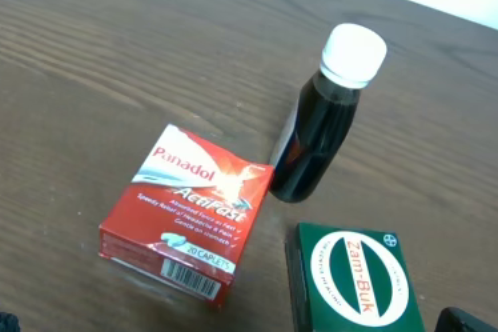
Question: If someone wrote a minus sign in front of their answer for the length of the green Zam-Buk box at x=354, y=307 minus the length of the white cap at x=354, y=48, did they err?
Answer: yes

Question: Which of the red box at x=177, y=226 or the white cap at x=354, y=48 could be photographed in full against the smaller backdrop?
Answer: the white cap

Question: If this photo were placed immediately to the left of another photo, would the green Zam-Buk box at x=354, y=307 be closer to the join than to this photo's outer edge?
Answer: yes

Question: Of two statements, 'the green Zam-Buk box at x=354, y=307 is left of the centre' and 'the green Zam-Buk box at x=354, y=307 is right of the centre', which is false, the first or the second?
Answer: the first

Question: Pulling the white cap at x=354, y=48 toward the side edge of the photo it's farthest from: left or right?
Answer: left

